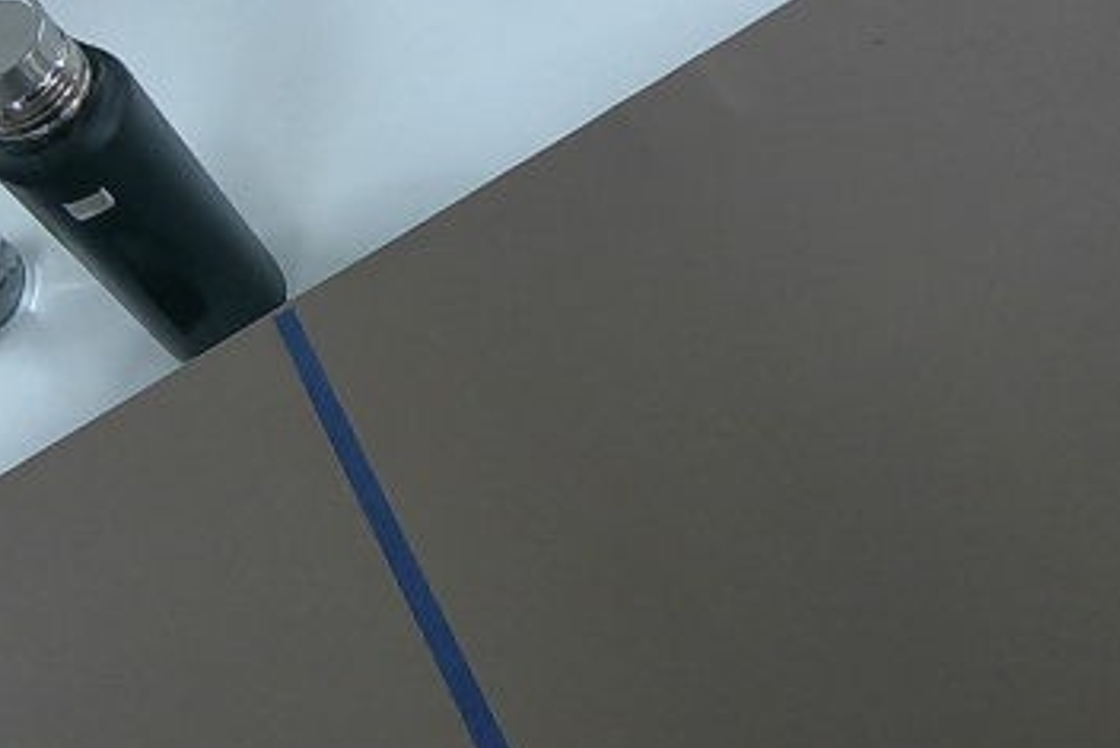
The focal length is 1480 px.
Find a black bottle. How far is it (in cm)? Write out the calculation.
Pixel: (74, 138)
Edge pixels: (45, 228), (161, 119)
Size in the image = √((161 − 45)² + (228 − 119)²) = 159 px
Real size ≈ 6.6 cm
Distance from the camera = focal length × real size ÷ size in the image = 1480 × 6.6 ÷ 159 = 61.4 cm
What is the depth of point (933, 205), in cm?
58.3
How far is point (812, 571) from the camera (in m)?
0.518
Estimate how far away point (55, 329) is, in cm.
78.5
